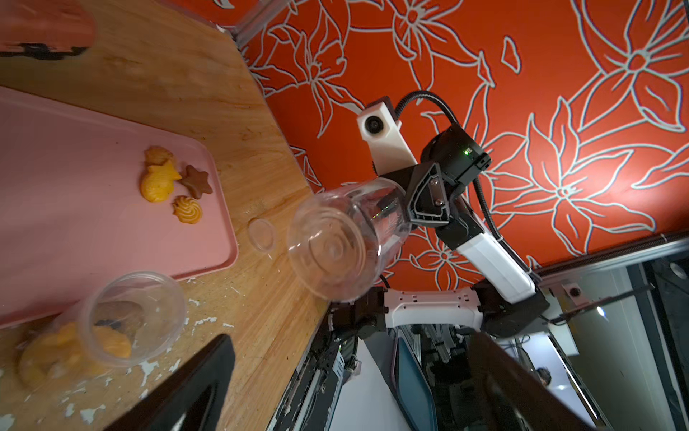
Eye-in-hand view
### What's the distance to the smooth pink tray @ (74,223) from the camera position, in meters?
Roughly 0.258 meters.

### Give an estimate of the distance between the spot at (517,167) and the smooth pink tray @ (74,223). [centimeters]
About 87.7 centimeters, straight-line.

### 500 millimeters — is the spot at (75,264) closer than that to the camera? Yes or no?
Yes.

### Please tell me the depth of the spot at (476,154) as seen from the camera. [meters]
Maybe 0.339 meters.

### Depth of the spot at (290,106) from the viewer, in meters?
0.784 meters from the camera.

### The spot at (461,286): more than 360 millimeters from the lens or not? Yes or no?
Yes.

